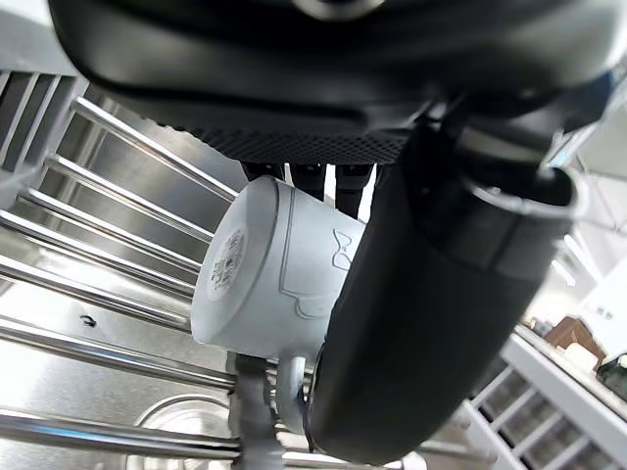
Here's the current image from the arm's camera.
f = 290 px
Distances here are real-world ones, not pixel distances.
Measured point to point, point (382, 113) and point (162, 47) are 1.3 inches apart.
The distance from the camera to point (243, 419) is 4.4 inches.
The distance from the camera to point (162, 47) is 1.6 inches.
The picture puts point (30, 333) at a depth of 3.4 inches.
Between point (138, 82) and point (489, 419), the one more in the foreground is point (138, 82).
